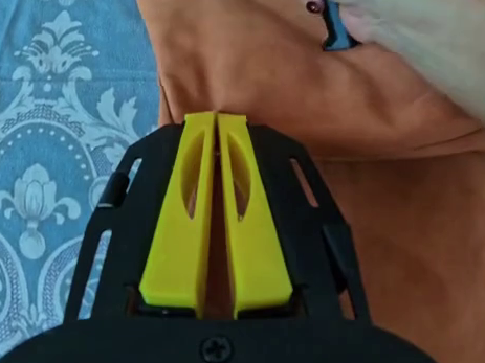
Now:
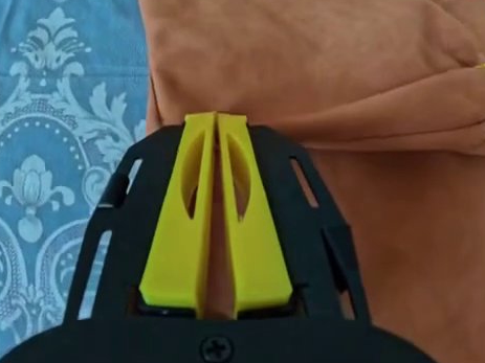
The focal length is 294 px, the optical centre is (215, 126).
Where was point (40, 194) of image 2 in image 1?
[43, 206]
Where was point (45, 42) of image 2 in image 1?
[50, 46]
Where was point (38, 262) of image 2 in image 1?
[40, 280]
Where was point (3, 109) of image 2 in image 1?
[4, 115]
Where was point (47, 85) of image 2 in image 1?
[52, 90]
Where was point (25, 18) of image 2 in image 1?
[30, 22]
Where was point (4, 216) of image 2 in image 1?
[4, 230]
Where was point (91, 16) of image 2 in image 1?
[98, 19]
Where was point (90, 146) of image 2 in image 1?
[98, 155]
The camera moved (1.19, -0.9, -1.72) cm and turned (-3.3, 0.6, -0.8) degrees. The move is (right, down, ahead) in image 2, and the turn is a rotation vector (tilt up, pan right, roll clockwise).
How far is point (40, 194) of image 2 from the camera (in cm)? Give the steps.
Same point in image 1: (43, 206)
Lens distortion: too large to triangulate
Estimated depth ~ 22.0 cm
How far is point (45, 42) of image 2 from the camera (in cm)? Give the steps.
Same point in image 1: (50, 46)
Lens distortion: too large to triangulate
Estimated depth ~ 27.3 cm
